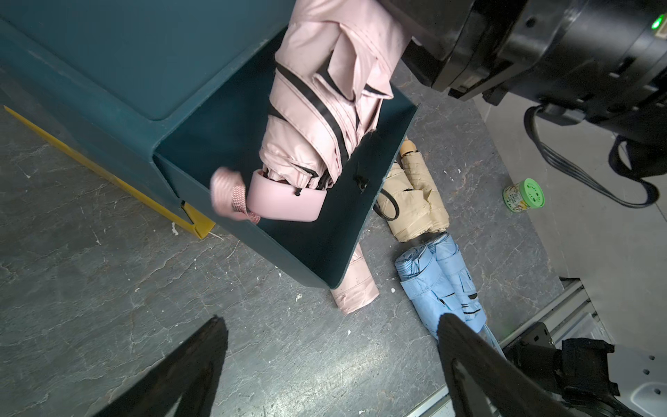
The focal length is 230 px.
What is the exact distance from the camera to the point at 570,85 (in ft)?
0.35

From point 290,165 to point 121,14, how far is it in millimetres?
127

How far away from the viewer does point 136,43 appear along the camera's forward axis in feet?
0.43

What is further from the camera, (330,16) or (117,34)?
(117,34)

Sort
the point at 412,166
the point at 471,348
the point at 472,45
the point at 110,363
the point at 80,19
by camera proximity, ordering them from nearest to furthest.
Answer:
the point at 471,348 → the point at 472,45 → the point at 80,19 → the point at 110,363 → the point at 412,166

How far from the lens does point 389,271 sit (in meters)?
0.40

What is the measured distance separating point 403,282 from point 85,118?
387 millimetres

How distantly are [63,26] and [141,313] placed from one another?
0.26 m

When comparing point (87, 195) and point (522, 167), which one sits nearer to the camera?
point (87, 195)

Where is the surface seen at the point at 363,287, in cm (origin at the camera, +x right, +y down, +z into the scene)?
(4.3, 11.5, 32.6)

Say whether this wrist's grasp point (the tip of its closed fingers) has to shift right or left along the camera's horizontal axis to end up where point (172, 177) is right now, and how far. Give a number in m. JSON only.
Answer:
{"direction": "left", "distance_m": 0.096}

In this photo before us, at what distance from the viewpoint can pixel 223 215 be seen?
14.2 centimetres

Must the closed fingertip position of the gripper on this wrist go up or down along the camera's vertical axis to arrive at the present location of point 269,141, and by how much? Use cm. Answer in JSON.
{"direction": "up", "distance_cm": 8.0}

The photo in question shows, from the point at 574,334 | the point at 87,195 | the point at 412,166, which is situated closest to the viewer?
the point at 87,195

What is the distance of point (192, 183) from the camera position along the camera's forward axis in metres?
0.13

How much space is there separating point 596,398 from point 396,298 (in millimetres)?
279

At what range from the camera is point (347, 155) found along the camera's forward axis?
0.14 m

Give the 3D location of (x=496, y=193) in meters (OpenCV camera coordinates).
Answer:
(0.406, -0.014, 0.579)

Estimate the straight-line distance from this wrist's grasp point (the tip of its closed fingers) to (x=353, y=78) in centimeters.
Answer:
10.4

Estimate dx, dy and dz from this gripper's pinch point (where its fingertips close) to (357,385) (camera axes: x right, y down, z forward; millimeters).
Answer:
(35, 193, 231)

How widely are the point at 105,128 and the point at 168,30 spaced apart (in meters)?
0.07

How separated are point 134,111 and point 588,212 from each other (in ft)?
2.80

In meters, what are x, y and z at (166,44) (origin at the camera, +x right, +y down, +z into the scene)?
(-0.097, -0.085, 0.136)

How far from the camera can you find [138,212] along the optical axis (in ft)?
0.96

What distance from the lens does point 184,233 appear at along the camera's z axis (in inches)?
12.00

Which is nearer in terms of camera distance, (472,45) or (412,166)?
(472,45)

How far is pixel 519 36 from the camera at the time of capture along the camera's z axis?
8.1 centimetres
